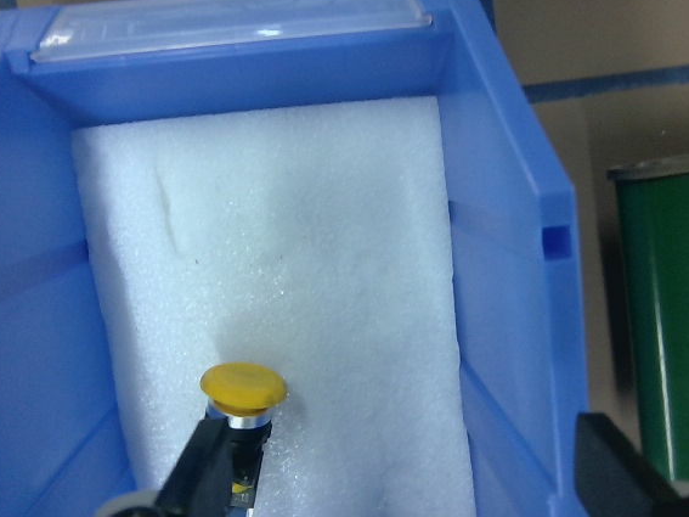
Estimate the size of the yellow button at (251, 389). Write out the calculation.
Physical size ~ 3.6 cm
Edge pixels: (203, 389), (286, 389)
Apparent size = 286 - 203 = 83 px
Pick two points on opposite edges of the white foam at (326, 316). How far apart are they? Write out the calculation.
Physical size ~ 16.5 cm
Edge pixels: (110, 335), (452, 305)
Apparent size = sqrt((452 - 110)**2 + (335 - 305)**2) = 343 px
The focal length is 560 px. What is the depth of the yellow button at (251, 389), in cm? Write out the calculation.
Distance from the camera = focal length * physical size / apparent size = 560 * 3.6 / 83 = 24.3 cm
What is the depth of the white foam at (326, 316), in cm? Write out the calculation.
Distance from the camera = focal length * physical size / apparent size = 560 * 16.5 / 343 = 26.9 cm
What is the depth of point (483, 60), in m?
0.204
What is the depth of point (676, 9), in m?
0.299
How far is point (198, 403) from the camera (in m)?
0.274
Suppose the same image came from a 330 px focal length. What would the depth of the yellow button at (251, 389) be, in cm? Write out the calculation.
Distance from the camera = focal length * physical size / apparent size = 330 * 3.6 / 83 = 14.3 cm
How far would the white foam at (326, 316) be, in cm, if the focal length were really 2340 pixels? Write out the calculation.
Distance from the camera = focal length * physical size / apparent size = 2340 * 16.5 / 343 = 112.6 cm
